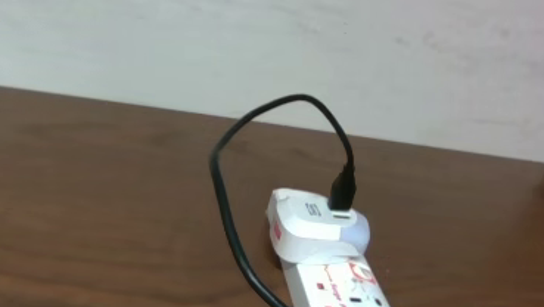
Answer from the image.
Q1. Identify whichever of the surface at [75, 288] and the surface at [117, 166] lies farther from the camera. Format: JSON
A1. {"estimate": "surface at [117, 166]"}

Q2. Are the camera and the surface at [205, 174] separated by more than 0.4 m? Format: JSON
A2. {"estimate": true}

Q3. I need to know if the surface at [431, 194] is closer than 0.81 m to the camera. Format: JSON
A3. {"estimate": true}

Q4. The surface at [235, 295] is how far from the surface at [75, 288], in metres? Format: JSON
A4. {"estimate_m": 0.112}

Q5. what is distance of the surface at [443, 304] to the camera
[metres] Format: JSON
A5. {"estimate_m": 0.398}

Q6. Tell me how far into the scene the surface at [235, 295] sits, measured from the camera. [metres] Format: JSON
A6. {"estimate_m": 0.339}

